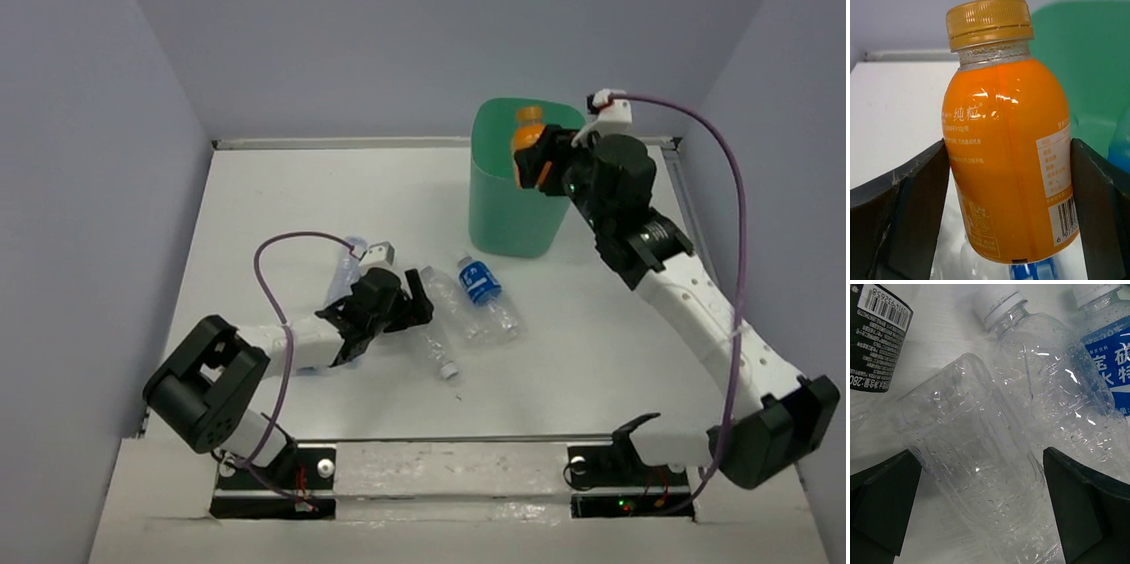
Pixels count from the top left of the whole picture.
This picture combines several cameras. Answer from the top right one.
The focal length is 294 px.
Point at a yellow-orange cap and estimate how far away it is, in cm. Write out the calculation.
Pixel: (990, 23)
Opposite edges: (947, 28), (1029, 15)
Span in the image = sqrt((1029 - 947)**2 + (28 - 15)**2) = 83 px
Real span ~ 3.6 cm
Depth = focal length * real span / span in the image = 294 * 3.6 / 83 = 12.8 cm
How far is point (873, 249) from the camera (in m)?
0.07
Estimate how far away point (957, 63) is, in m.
0.70
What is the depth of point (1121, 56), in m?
0.36
